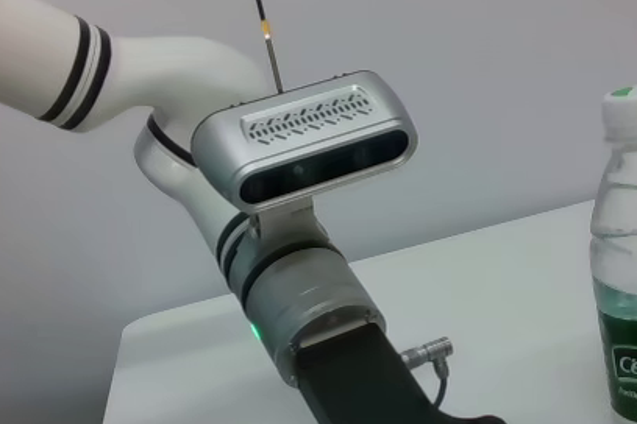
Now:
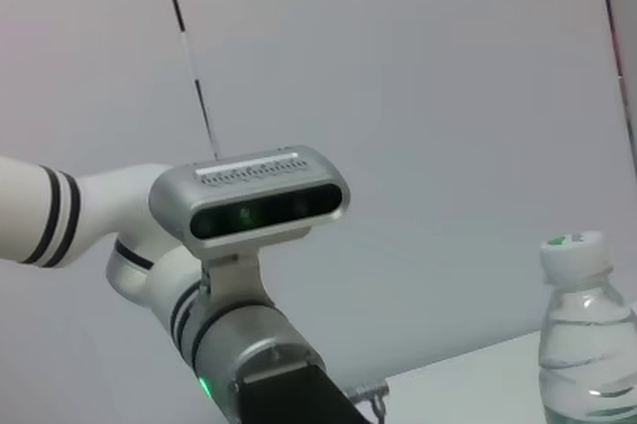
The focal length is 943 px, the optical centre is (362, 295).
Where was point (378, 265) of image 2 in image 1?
[425, 122]
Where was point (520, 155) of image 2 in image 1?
[588, 3]
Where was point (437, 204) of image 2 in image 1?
[493, 57]
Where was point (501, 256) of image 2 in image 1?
[559, 117]
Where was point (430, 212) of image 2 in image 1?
[484, 66]
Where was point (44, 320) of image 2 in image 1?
[74, 166]
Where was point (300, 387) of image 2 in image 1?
moved
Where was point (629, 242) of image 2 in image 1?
out of view
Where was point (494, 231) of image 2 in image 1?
[553, 89]
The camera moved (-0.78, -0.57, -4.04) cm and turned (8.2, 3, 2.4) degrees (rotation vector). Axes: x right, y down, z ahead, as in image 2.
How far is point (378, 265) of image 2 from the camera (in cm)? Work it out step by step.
Match in image 1: (425, 122)
Lens distortion: small
Corrected for the turn = (425, 122) rotated by (-8.2, -3, -2.4) degrees = (370, 258)
Disparity in x = 370 - 378 = -8 px, too small to triangulate
Estimated depth ~ 90.9 cm
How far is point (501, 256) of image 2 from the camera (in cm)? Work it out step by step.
Match in image 1: (559, 117)
Lens distortion: small
Corrected for the turn = (559, 117) rotated by (-8.2, -3, -2.4) degrees = (500, 248)
Disparity in y = 248 - 256 = -8 px, too small to triangulate
Estimated depth ~ 93.2 cm
